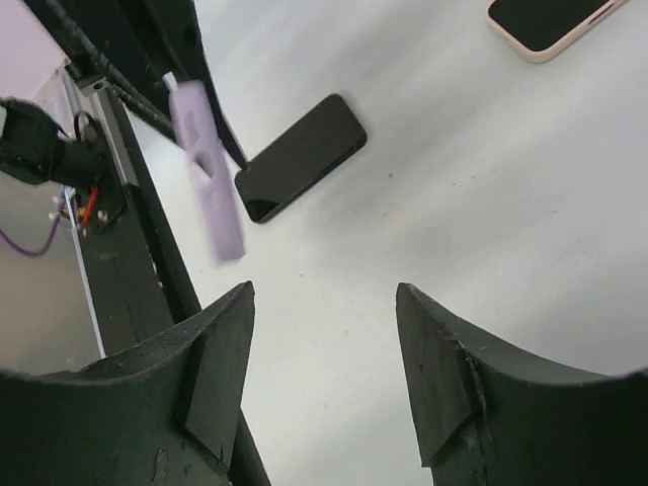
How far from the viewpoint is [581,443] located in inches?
1.82

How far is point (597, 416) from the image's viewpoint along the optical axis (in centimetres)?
4.3

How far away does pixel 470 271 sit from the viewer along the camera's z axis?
1.007 feet

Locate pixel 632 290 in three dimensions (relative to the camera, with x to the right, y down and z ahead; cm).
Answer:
(19.8, 2.9, 25.5)

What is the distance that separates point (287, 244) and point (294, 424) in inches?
6.60

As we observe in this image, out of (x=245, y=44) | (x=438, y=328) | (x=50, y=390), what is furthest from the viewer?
(x=245, y=44)

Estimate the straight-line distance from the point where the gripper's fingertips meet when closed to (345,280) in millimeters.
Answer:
209

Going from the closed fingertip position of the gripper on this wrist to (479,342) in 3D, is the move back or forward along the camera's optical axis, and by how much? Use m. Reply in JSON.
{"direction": "back", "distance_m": 0.061}

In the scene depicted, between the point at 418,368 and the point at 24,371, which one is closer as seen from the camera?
the point at 418,368

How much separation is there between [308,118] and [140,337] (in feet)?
1.046

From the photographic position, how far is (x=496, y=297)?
11.58 inches

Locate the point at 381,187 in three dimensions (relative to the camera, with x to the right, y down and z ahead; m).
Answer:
(0.048, -0.052, 0.359)

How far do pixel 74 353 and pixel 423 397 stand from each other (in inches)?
22.09

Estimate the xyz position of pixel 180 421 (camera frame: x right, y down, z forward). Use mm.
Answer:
(-28, 34, 76)

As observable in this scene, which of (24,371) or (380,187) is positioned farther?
(24,371)

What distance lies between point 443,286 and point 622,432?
0.282 metres

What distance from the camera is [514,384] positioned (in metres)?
0.057

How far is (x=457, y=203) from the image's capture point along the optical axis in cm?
32.3

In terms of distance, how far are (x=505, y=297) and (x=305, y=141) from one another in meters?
0.239

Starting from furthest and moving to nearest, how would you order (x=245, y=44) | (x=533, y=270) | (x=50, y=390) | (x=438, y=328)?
(x=245, y=44)
(x=533, y=270)
(x=438, y=328)
(x=50, y=390)

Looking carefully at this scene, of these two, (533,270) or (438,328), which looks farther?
(533,270)

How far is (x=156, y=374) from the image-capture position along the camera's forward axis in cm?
6.9

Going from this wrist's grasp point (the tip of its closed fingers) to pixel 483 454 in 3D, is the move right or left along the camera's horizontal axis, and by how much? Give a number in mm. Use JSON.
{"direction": "right", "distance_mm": 28}

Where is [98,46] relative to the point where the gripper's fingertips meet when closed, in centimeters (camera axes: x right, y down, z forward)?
(-10.0, -10.5, 2.3)

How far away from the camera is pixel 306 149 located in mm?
401

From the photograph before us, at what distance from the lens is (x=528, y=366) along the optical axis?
0.073 meters

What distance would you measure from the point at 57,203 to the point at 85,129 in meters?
0.126
